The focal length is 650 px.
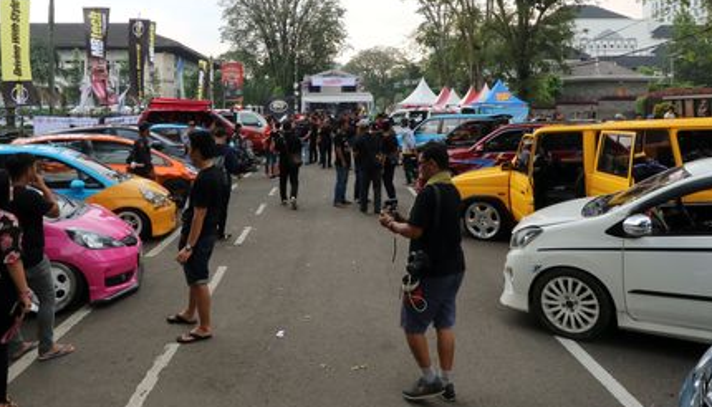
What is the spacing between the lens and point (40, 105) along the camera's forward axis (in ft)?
181

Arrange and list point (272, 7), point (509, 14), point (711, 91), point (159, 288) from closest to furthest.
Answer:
1. point (159, 288)
2. point (509, 14)
3. point (711, 91)
4. point (272, 7)

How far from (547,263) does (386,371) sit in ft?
5.57

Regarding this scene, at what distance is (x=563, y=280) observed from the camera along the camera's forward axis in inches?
219

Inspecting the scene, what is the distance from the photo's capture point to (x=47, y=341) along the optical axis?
513 centimetres

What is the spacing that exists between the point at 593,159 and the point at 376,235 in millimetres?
3426

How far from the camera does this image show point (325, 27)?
58.1 meters

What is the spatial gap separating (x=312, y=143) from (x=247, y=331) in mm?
17270

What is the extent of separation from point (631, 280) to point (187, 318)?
3.80 metres

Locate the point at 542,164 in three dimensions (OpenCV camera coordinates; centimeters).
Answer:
(260, -55, 903)

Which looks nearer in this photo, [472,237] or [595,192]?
[595,192]

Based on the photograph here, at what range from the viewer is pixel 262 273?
7.86m

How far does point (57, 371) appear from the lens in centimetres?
493

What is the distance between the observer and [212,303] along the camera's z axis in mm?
6615

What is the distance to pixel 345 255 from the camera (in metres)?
8.81

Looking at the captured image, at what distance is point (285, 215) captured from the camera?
39.9 ft

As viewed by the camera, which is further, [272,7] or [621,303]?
[272,7]

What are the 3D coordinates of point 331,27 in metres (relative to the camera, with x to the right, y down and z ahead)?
(-2.22, -16.26, 58.32)

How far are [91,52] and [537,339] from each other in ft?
88.5

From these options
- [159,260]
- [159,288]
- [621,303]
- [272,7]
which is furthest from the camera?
[272,7]

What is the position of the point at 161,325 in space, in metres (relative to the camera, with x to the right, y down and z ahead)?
(-1.77, 1.10, 5.95)

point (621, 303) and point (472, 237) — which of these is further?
point (472, 237)

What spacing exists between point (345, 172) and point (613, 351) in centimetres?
833
